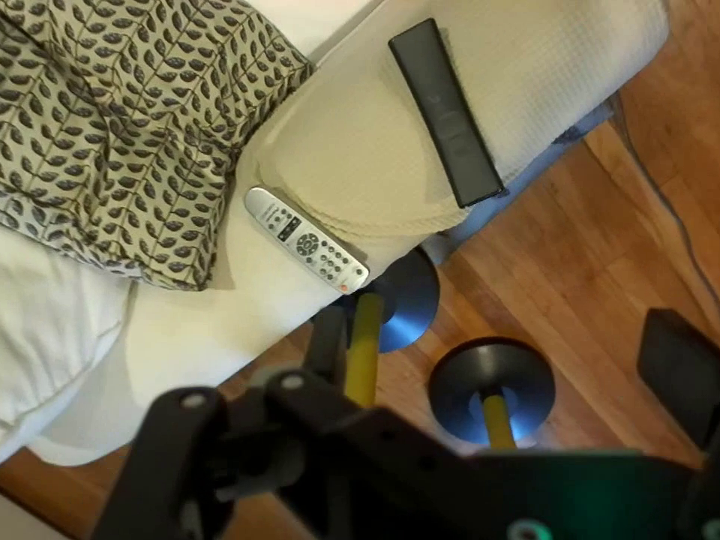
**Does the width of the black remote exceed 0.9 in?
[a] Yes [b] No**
[a] Yes

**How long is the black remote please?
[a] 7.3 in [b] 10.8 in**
[a] 7.3 in

